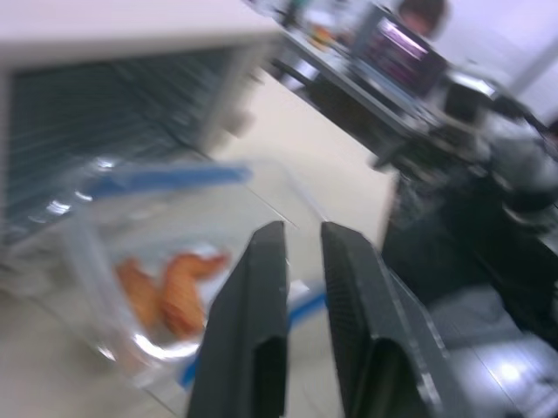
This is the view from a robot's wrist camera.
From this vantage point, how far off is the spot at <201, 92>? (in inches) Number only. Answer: 15
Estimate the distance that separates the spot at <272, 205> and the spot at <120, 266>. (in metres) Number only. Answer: 0.18
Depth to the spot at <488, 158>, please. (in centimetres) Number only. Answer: 33
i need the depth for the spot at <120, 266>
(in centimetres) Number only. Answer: 27
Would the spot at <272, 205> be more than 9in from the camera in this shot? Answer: Yes
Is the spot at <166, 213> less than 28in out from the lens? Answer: Yes
